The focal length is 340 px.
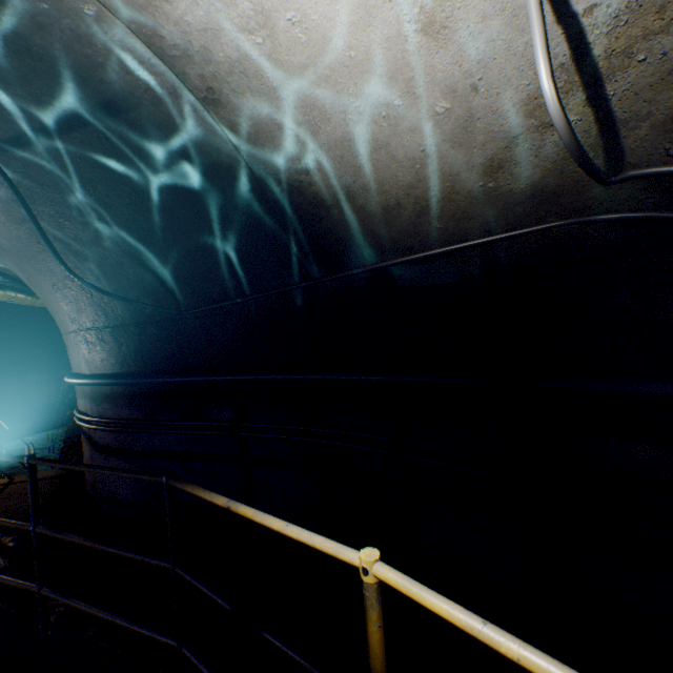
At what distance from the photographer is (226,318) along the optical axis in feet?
10.8

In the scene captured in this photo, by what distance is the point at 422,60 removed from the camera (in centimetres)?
161

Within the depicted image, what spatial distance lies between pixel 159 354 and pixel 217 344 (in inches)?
30.8

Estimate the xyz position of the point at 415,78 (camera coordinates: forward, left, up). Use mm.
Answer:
(1666, -393, 1278)

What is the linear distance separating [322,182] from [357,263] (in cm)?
60

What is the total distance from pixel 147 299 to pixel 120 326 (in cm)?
55

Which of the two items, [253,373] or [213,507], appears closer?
[253,373]

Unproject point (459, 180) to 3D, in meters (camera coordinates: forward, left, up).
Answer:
(1.87, -0.68, 0.87)

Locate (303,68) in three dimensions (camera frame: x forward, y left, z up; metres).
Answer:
(1.82, 0.18, 1.45)

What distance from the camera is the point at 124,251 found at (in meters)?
3.31

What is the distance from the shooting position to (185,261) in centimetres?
318

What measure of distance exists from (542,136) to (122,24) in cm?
228

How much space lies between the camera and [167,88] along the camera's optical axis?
2.13 m

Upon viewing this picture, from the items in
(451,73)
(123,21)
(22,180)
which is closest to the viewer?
(451,73)

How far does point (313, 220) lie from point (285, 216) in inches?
10.3

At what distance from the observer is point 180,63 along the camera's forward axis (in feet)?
6.50

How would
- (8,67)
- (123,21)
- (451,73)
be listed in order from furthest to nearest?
(8,67) > (123,21) > (451,73)

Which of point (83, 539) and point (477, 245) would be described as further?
point (83, 539)

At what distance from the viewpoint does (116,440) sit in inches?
158

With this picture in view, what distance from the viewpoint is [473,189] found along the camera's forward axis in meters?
1.86

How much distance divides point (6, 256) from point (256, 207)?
363 cm

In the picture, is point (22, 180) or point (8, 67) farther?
point (22, 180)

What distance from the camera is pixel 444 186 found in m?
1.93
